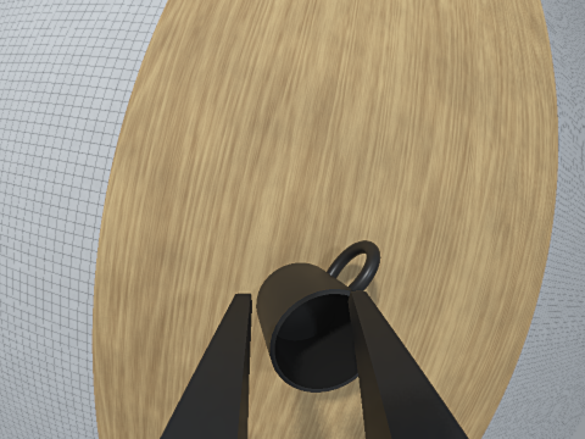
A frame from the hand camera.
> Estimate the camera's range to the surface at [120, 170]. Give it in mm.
Around 218 mm
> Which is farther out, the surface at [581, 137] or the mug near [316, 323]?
The surface at [581, 137]
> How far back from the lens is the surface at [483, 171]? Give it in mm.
Around 294 mm
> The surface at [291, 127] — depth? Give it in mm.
Around 246 mm
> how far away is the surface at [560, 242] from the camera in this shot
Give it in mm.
Around 1440 mm
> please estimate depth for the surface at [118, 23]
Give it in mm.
Around 868 mm
